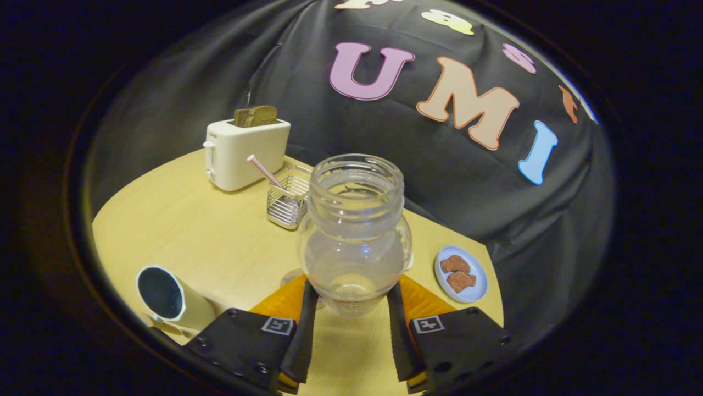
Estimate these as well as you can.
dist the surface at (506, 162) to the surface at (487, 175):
9.9 cm
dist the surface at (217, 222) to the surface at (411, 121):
66.2 cm
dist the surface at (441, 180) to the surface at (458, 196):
9.7 cm
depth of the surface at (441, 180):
61.0 cm
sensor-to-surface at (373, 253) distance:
8.0 cm
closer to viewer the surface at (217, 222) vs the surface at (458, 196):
The surface at (217, 222)
